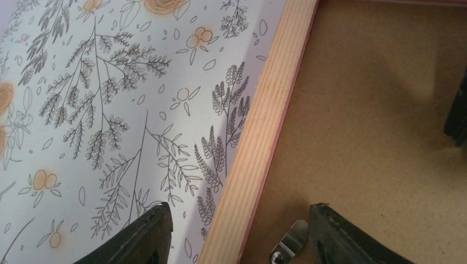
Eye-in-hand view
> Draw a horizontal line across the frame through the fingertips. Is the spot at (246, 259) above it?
no
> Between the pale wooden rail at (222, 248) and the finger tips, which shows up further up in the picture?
the finger tips
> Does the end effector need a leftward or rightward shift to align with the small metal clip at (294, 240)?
right
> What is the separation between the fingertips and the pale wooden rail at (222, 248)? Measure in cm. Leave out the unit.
1.5
